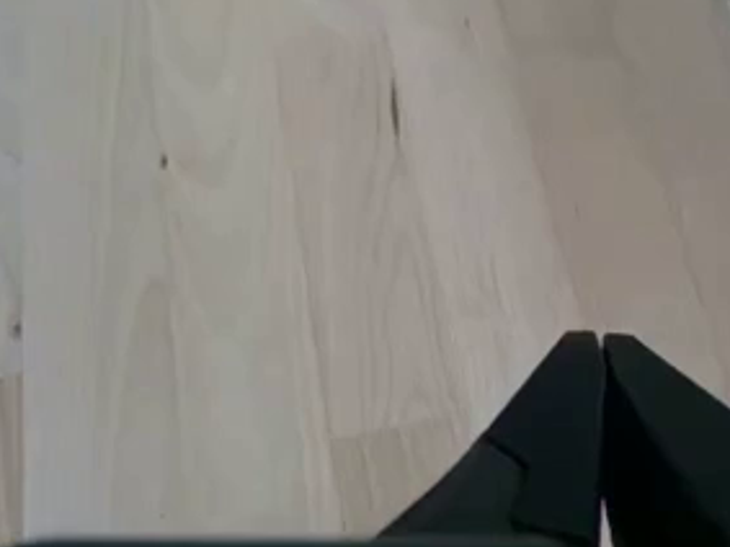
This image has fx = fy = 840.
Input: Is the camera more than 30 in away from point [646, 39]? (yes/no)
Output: No
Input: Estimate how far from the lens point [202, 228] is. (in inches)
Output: 12.6 in
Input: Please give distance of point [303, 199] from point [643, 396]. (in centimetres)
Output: 24.9 cm
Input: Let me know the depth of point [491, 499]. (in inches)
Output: 2.6 in
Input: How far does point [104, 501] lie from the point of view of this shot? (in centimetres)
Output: 28.7 cm
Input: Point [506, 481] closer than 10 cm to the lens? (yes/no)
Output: Yes
